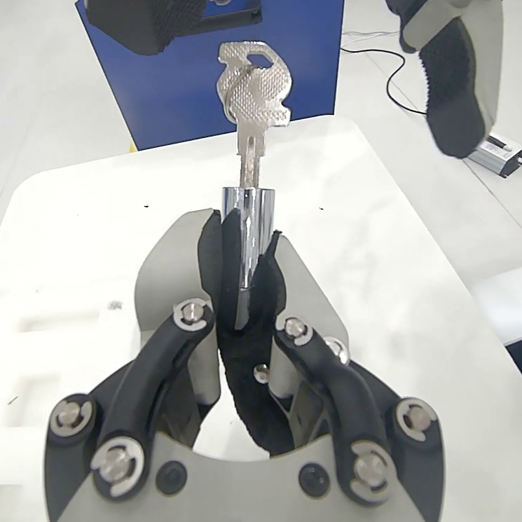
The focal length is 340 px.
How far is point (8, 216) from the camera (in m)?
0.52
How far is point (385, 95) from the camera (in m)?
1.69
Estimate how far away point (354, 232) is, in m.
0.43
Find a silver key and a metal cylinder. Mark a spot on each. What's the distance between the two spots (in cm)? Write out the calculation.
Silver key: at (253, 94), depth: about 12.4 cm
Metal cylinder: at (253, 204), depth: about 11.4 cm
Offset across the image: about 4.2 cm
Depth offset = 12.4 - 11.4 = 1.0 cm
Distance = sqrt(offset across the image^2 + depth offset^2) = sqrt(4.2^2 + 1.0^2) = 4.3 cm
